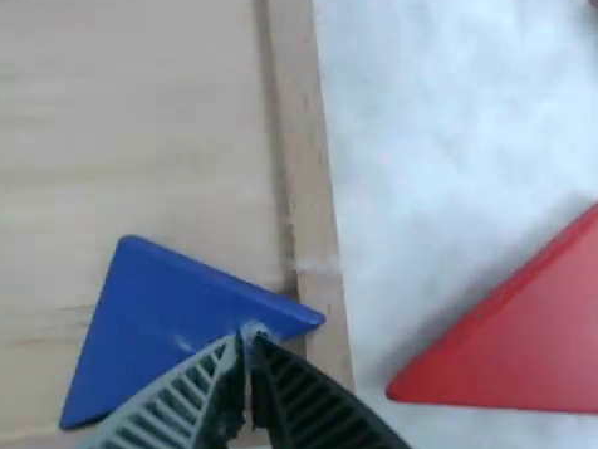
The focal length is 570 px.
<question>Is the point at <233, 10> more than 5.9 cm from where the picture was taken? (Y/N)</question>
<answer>Y</answer>
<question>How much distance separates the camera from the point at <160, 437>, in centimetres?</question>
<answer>I'd estimate 9.2 cm.</answer>
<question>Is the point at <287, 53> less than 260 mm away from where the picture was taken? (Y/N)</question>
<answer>Y</answer>
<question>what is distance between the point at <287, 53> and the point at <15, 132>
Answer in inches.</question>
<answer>It's about 2.5 in.</answer>
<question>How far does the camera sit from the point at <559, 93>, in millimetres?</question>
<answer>The depth is 132 mm.</answer>
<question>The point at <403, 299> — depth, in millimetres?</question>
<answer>It's roughly 133 mm from the lens.</answer>
